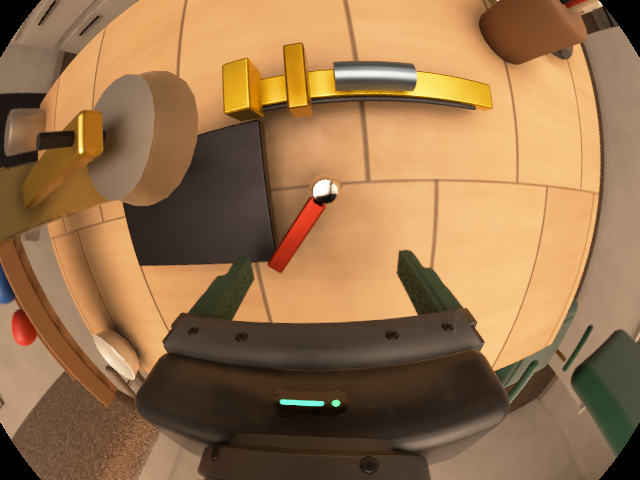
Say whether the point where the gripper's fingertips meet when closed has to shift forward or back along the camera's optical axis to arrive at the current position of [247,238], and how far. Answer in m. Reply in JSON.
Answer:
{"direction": "forward", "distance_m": 0.020}

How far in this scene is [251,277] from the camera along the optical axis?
162 mm

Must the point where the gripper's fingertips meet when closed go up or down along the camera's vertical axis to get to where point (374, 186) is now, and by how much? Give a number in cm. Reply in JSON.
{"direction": "up", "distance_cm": 6.6}

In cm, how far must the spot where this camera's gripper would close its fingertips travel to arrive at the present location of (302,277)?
6.4

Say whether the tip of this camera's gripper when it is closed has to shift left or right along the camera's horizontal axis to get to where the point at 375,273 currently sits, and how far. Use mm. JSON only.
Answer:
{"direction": "right", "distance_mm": 52}

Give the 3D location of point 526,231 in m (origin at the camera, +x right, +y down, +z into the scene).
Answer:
(0.256, -0.011, 0.190)

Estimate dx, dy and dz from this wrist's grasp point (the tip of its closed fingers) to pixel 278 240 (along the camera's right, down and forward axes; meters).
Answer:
(-0.042, -0.019, 0.046)

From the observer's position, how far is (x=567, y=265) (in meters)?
0.201

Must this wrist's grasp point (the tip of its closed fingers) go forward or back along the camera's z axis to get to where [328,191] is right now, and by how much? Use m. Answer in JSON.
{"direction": "back", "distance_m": 0.019}

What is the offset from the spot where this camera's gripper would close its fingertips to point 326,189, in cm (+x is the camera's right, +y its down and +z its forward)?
(0.1, -5.2, -2.0)

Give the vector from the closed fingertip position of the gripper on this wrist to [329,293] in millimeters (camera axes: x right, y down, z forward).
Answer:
(7, 36, 63)

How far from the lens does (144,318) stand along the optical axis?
265 millimetres

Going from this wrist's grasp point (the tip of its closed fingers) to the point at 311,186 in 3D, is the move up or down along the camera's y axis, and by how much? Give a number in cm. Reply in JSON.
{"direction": "up", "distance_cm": 5.5}

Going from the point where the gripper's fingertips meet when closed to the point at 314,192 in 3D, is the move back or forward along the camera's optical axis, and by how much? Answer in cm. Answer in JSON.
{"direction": "back", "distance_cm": 1.9}

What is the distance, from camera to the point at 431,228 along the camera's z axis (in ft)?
0.648

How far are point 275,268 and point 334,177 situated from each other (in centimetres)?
8.3

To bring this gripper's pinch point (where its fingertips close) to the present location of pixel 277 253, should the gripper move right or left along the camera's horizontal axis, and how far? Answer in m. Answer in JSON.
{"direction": "left", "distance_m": 0.036}

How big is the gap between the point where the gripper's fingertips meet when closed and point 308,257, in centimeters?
5.2
